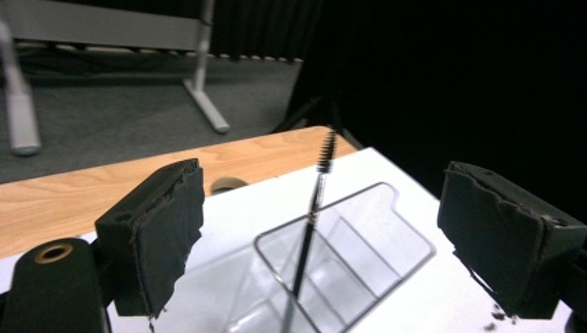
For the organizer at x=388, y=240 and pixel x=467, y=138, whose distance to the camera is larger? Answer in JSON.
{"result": "pixel x=467, y=138"}
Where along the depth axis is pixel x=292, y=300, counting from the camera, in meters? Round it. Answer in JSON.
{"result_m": 0.13}
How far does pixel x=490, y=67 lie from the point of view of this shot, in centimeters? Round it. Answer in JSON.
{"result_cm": 85}
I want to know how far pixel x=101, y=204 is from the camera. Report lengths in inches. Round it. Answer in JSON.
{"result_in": 11}
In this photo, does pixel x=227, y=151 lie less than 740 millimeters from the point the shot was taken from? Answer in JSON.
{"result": true}
